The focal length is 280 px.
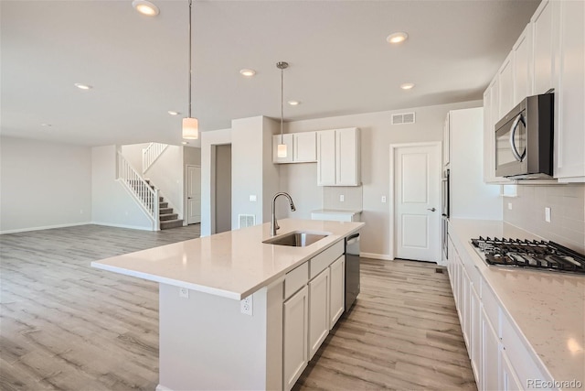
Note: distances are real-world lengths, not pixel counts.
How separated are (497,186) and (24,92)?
652 centimetres

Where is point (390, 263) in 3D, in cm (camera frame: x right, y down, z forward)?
(167, 115, 482)

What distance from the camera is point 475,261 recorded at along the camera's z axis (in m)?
1.75

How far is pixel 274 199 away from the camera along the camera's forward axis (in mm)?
2412

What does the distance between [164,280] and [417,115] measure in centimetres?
470

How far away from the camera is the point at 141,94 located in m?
4.23

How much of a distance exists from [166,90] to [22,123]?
4.53m

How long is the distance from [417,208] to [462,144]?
1601 mm

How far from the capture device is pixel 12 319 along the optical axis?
2873mm

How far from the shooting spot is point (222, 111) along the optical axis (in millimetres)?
5023

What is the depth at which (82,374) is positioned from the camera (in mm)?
2055

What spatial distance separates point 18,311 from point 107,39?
2.97m

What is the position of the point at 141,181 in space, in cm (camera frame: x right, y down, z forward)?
(-489, -44, 918)

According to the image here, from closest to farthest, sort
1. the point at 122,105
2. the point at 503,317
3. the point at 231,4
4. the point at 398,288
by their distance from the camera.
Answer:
the point at 503,317
the point at 231,4
the point at 398,288
the point at 122,105

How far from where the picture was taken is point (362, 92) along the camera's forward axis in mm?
4016

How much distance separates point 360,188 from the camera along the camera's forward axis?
522 centimetres

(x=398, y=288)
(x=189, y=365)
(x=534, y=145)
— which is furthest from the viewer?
(x=398, y=288)

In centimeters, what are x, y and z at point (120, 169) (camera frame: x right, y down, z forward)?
(-567, -84, 934)

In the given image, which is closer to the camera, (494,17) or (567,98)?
(567,98)

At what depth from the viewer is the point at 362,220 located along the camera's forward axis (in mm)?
5207

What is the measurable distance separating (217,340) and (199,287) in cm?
51

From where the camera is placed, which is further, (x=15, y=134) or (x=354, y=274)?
(x=15, y=134)

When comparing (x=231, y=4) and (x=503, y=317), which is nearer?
(x=503, y=317)
